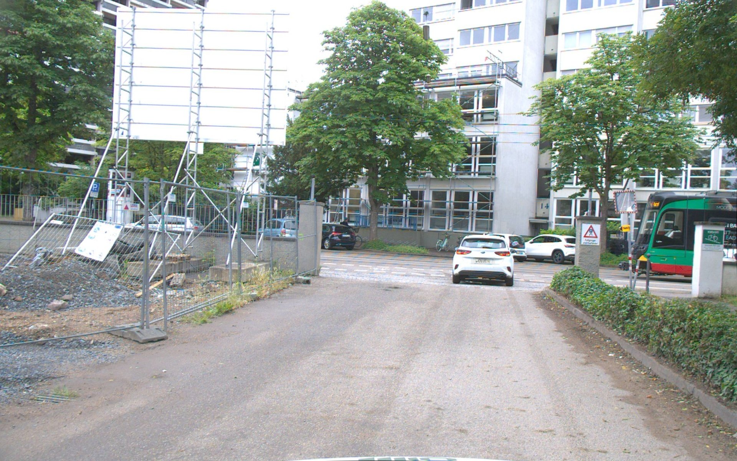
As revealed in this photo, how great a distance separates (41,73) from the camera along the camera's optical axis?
20.7 meters

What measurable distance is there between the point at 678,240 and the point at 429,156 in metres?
14.7

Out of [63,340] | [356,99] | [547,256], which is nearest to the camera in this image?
[63,340]

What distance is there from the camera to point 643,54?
7.19m

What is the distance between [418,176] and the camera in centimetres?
4681

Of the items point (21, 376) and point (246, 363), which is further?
point (246, 363)

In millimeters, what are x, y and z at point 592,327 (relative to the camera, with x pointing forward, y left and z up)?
(9713, -3416, -1508)

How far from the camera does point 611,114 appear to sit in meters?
32.6

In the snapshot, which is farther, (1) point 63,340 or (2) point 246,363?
(1) point 63,340

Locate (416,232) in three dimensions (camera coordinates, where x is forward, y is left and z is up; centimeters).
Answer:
(4499, -305, -40)

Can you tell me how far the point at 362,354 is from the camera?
7491mm

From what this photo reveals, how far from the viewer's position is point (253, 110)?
1701cm

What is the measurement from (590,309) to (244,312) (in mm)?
6006

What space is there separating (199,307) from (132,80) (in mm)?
9680

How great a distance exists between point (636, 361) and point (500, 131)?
3737 centimetres

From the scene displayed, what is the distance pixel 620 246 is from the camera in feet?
84.2

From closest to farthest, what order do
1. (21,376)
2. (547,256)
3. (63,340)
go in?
(21,376) < (63,340) < (547,256)

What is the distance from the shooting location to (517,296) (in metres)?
14.3

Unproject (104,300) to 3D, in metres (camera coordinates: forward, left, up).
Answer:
(10.31, 4.49, -1.18)

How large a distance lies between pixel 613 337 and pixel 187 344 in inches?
227

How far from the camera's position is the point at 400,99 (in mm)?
33580

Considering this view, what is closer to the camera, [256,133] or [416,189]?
[256,133]

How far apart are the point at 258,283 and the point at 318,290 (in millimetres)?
1518
